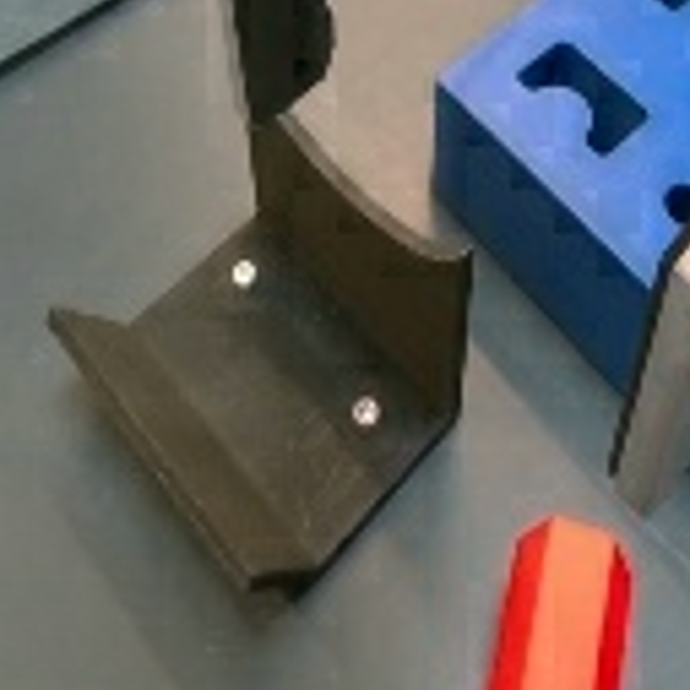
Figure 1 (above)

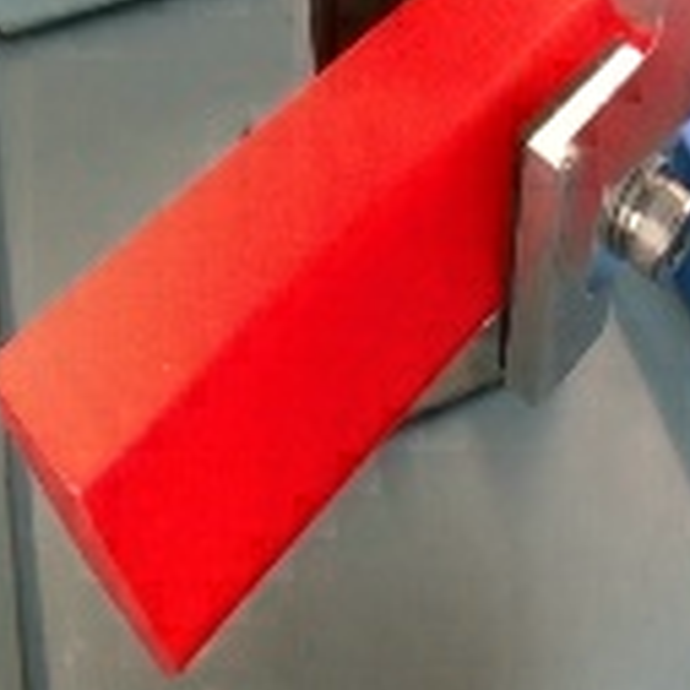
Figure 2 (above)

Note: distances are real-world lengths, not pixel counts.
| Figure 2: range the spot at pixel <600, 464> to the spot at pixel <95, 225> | 24.8 cm |
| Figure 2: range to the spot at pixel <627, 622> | 28.5 cm |
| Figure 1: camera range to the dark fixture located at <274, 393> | 34.1 cm |
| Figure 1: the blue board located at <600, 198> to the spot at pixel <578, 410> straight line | 6.4 cm |
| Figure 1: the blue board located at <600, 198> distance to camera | 32.5 cm |
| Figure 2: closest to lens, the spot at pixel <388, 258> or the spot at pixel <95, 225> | The spot at pixel <388, 258> |
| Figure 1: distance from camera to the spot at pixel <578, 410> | 33.9 cm |
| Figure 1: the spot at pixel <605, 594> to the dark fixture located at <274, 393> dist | 14.3 cm |
